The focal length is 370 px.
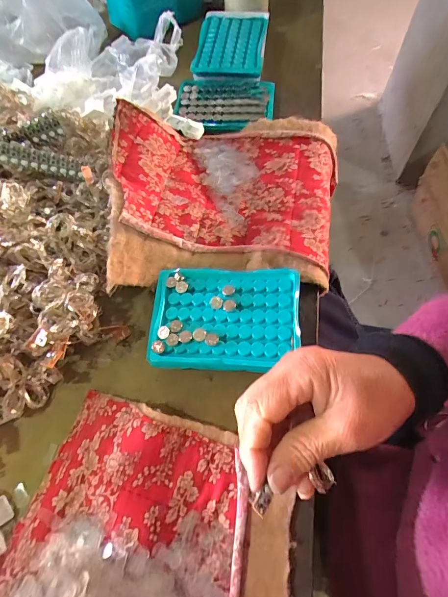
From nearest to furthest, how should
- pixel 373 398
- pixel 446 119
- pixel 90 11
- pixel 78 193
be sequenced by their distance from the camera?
pixel 373 398 < pixel 78 193 < pixel 90 11 < pixel 446 119

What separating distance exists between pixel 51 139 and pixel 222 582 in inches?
17.96

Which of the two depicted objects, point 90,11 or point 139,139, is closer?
point 139,139

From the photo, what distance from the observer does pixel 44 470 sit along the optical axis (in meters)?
0.309

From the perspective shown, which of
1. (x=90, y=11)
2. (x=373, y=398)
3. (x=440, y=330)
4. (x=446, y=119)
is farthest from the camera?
(x=446, y=119)

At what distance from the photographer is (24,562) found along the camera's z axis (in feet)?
0.889

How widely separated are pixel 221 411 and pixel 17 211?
281 mm

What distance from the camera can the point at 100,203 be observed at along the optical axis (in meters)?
0.402

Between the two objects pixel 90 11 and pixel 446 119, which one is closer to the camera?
pixel 90 11

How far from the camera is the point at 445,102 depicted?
0.992 metres

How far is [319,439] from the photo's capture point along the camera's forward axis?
22.9cm

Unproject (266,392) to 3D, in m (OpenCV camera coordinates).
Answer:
(0.028, 0.062, 0.239)

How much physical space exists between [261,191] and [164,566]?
36.6 cm

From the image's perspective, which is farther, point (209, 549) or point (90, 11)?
point (90, 11)

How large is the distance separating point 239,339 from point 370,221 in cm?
106.5

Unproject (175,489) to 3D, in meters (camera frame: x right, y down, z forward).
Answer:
(-0.038, 0.152, 0.291)

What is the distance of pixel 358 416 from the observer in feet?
0.744

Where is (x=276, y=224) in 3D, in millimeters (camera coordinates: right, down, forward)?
(56, -78, 388)

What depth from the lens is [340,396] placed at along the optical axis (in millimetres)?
230

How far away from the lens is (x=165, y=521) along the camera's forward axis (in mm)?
278

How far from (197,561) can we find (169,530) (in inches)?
1.17

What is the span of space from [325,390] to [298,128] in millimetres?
344

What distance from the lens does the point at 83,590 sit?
25.9 cm
